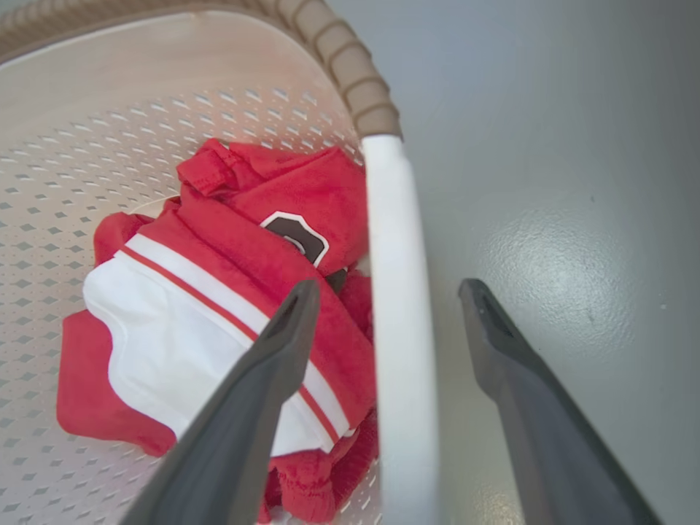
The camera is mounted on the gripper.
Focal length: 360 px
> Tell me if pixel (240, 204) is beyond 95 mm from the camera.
yes
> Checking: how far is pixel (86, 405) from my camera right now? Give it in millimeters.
203
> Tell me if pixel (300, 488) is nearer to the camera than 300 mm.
yes
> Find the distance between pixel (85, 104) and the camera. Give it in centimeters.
16.5
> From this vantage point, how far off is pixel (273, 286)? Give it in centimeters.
16.1
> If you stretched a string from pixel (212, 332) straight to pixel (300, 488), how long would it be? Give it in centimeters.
7.8
